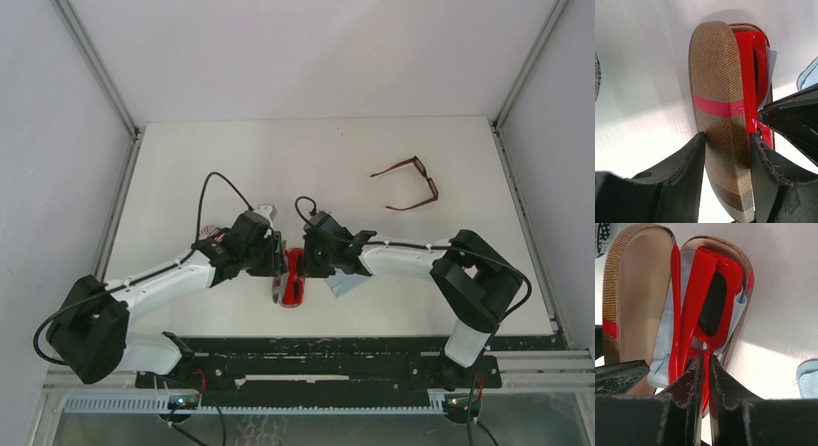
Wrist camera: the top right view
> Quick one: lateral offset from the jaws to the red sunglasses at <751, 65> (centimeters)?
Just about 2cm to the right.
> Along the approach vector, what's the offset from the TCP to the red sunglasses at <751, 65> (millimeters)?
48mm forward.
